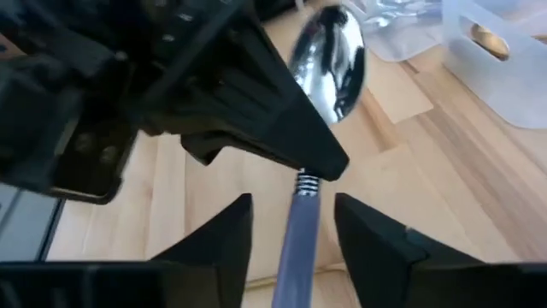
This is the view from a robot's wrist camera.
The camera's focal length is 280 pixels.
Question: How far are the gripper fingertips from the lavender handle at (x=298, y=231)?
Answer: 12 mm.

